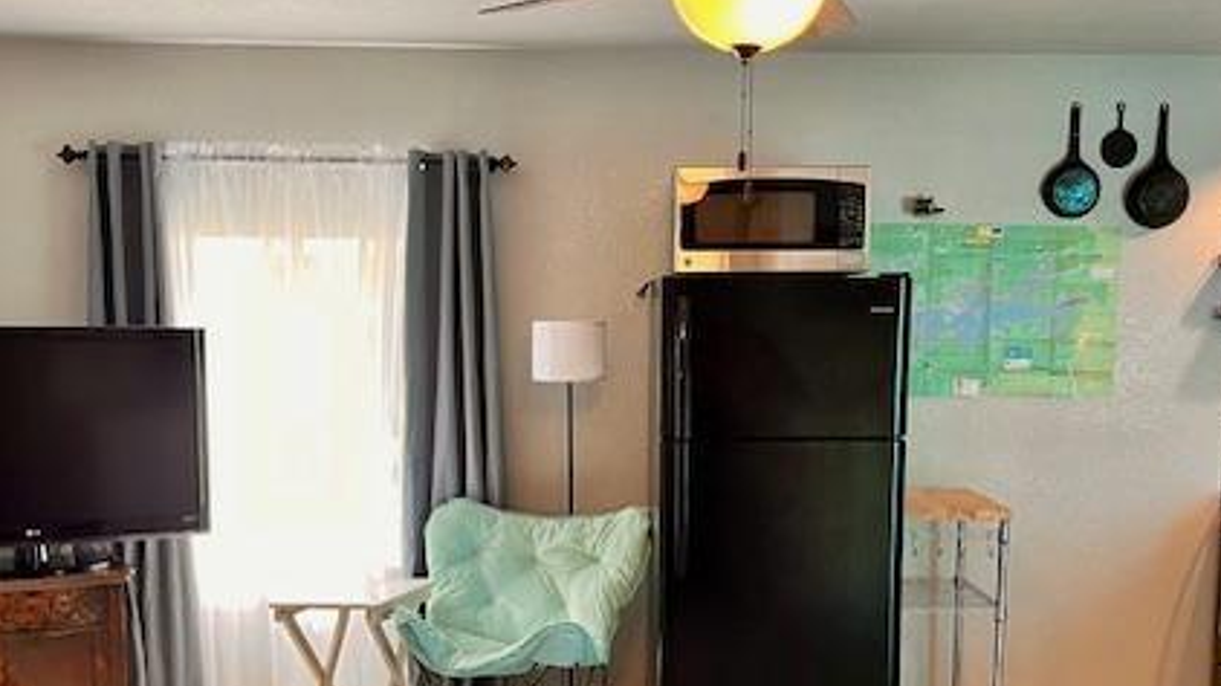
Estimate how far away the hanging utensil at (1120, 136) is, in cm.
469.9
